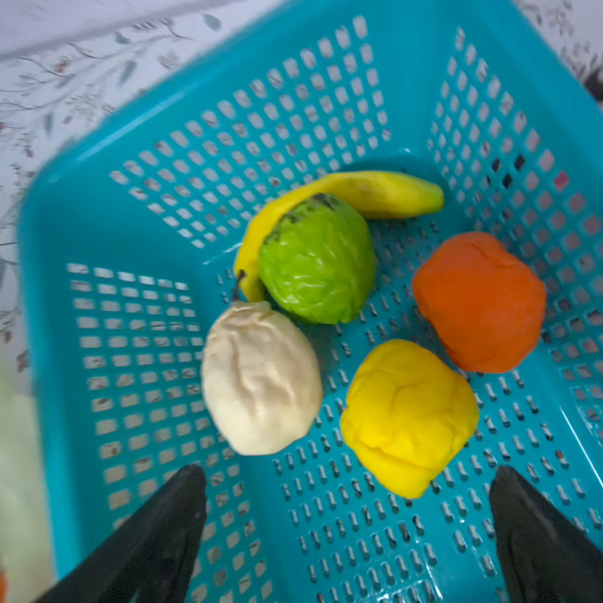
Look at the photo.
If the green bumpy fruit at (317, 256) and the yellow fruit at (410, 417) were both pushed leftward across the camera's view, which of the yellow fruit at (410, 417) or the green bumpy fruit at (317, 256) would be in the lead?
the green bumpy fruit
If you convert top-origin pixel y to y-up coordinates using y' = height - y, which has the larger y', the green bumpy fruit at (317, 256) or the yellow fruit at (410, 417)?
the green bumpy fruit
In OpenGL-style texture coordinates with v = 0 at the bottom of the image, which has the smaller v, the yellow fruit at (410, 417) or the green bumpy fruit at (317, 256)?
the yellow fruit
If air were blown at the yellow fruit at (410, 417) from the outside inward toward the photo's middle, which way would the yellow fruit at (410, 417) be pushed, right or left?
left
